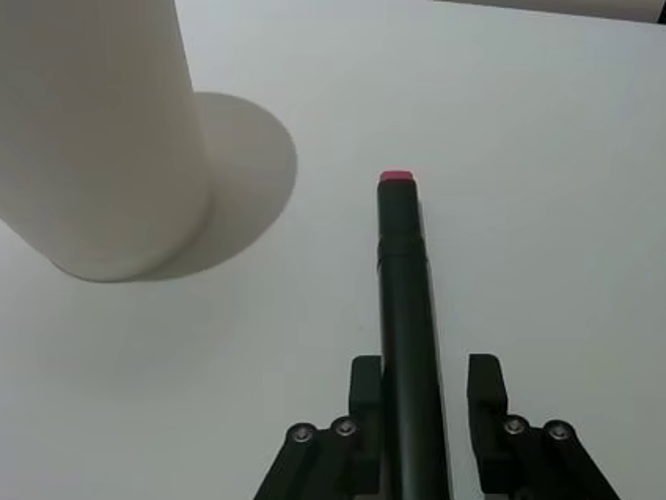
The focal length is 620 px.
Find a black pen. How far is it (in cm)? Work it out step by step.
Position in the image: (406, 308)
Edge pixels: (382, 341), (436, 337)
Size in pixels = √((436 - 382)² + (341 - 337)²) = 54 px
Actual size ≈ 1.5 cm
Depth = focal length · actual size / size in pixels = 620 · 1.5 / 54 = 17.2 cm
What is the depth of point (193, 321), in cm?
19.4
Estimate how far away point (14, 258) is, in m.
0.209
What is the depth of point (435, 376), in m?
0.172
